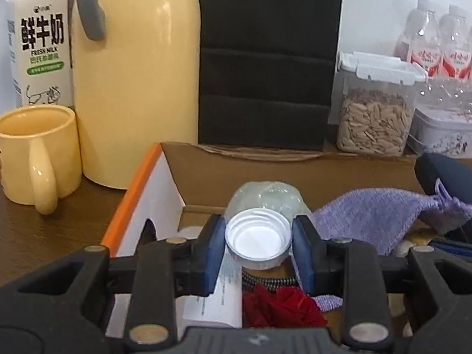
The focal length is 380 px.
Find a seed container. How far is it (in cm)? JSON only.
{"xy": [375, 112], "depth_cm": 48.5}
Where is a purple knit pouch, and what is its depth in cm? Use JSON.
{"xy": [373, 213], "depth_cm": 24.7}
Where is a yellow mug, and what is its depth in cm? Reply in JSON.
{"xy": [33, 153], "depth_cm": 29.0}
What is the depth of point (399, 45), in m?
0.58
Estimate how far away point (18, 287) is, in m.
0.07
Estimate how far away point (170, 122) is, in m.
0.38
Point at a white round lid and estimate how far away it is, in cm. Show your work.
Pixel: (255, 240)
Endpoints: (257, 208), (259, 270)
Size in the image = sqrt((259 - 257)^2 + (270 - 208)^2) = 62 px
Real size: about 2.4 cm
Distance = focal length * real size / size in the image = 380 * 2.4 / 62 = 14.7 cm
